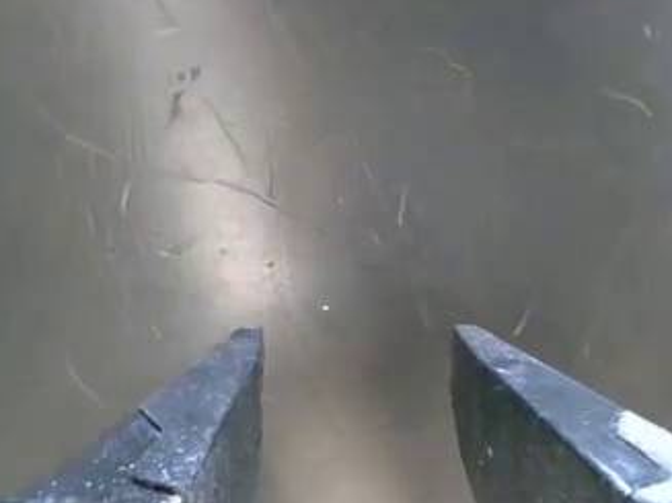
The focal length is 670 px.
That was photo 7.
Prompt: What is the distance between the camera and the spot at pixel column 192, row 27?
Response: 9 in

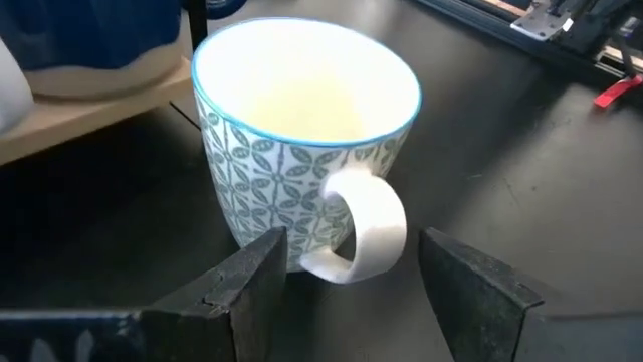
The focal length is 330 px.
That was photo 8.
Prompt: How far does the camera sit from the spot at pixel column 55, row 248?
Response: 7 in

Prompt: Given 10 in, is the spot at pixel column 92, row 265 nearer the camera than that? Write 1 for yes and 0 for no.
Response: 1

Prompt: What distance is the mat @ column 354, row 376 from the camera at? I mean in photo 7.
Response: 8 in

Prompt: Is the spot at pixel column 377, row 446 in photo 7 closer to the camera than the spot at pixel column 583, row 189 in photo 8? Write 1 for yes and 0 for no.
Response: 1

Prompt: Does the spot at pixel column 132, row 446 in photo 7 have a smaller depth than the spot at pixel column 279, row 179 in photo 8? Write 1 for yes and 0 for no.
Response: 1

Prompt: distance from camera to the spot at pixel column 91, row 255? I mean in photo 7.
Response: 9 in

